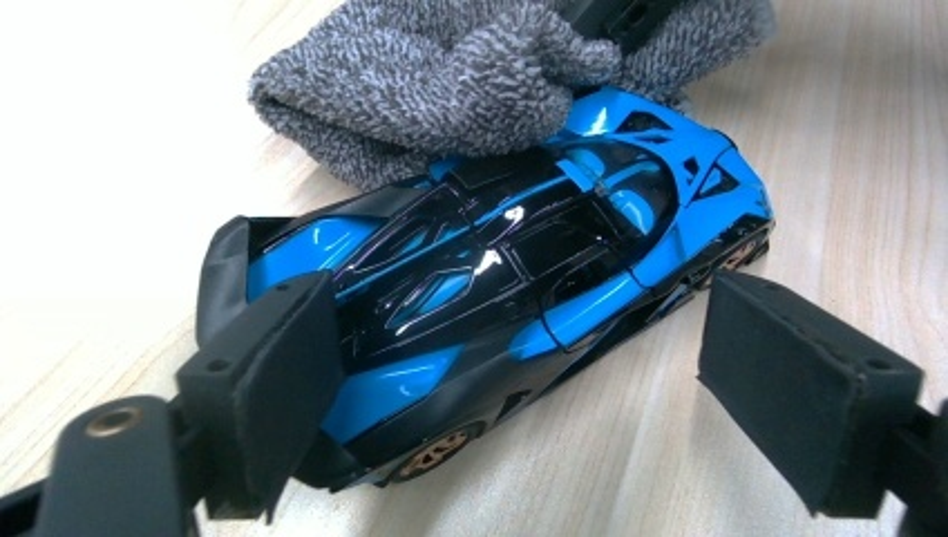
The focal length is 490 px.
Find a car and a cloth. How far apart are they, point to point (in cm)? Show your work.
Car: at (515, 258), depth ~ 10.9 cm
Cloth: at (419, 81), depth ~ 12.7 cm
Gap in the image plane ~ 5.2 cm
Depth gap = 12.7 - 10.9 = 1.8 cm
Total distance = sqrt(gap in the image plane**2 + depth gap**2) = sqrt(5.2**2 + 1.8**2) = 5.5 cm
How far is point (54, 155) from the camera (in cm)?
17.9
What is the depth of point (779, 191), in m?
0.159
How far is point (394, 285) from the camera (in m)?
0.109
